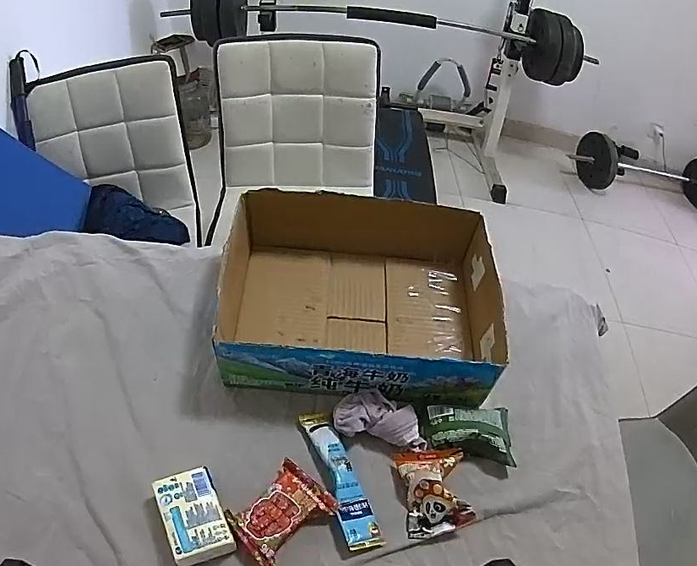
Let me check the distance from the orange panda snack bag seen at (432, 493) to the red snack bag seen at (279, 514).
~16.8cm
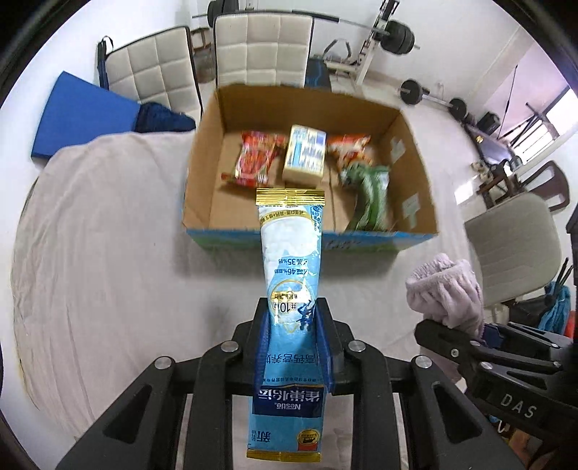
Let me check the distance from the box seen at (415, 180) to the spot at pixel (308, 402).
~34.3cm
